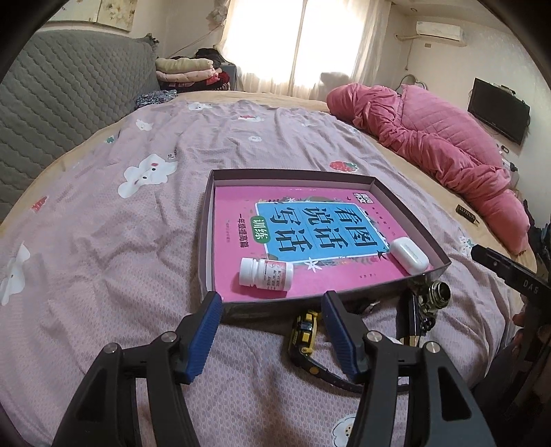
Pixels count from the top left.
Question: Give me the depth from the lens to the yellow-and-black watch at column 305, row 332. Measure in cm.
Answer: Roughly 14.8 centimetres from the viewpoint.

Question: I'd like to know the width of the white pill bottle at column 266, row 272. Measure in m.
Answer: I'd say 0.026 metres.

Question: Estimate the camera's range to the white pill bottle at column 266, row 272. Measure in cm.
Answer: 17.8 centimetres.

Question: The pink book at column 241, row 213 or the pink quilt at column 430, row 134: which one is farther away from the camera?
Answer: The farther one is the pink quilt.

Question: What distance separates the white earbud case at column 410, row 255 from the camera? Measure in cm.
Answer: Somewhere near 22.4 centimetres.

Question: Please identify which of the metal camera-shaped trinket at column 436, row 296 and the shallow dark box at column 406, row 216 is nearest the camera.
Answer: The metal camera-shaped trinket.

